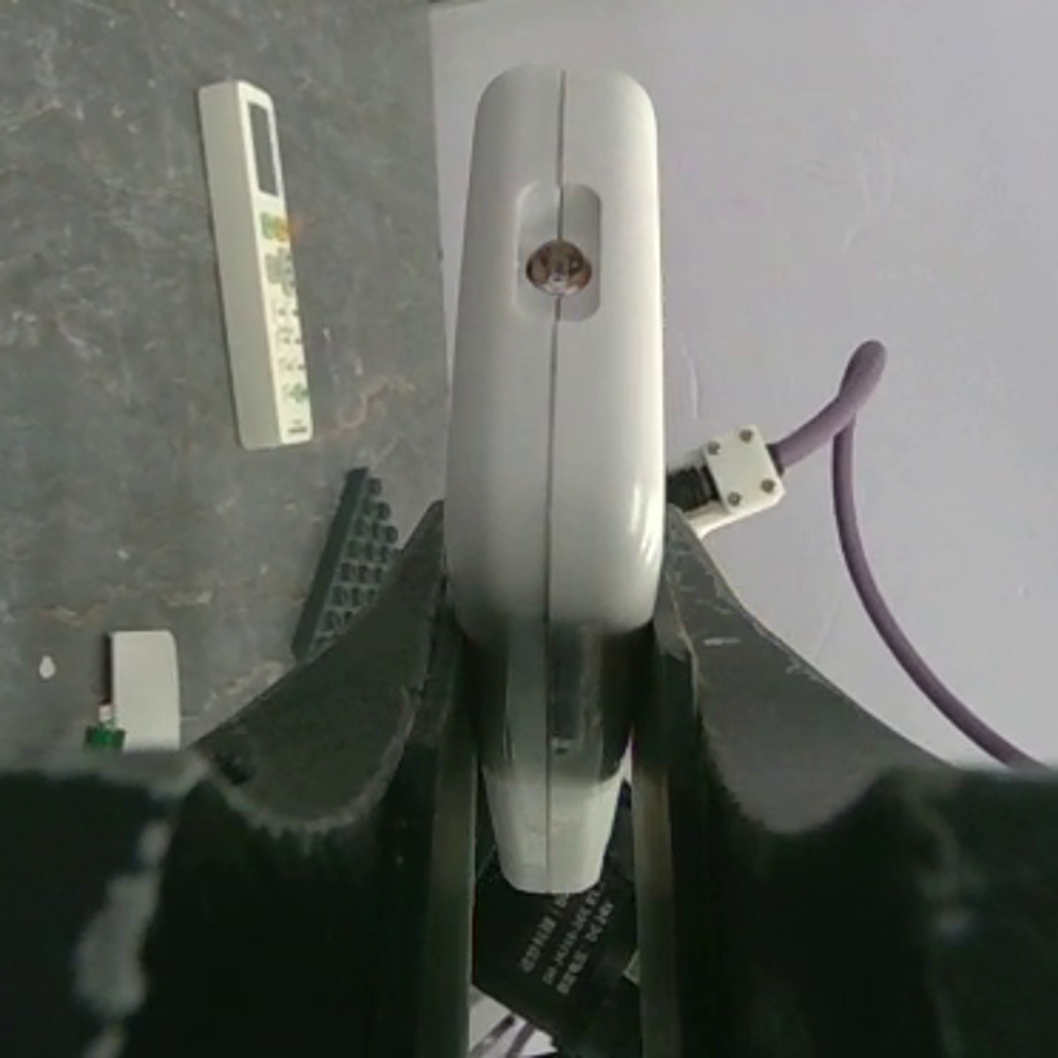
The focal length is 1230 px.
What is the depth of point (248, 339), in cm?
49.5
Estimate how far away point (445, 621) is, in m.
0.106
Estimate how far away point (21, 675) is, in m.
0.336
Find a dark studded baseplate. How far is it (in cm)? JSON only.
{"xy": [359, 547], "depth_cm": 58.9}
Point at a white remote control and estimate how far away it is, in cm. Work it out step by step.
Pixel: (234, 106)
Endpoints: (234, 80), (277, 445)
Apparent span = √((277 − 234)² + (445 − 80)²) = 368 px
Physical span ≈ 14.9 cm
Depth = focal length × physical span ÷ apparent span = 1230 × 14.9 ÷ 368 = 49.8 cm
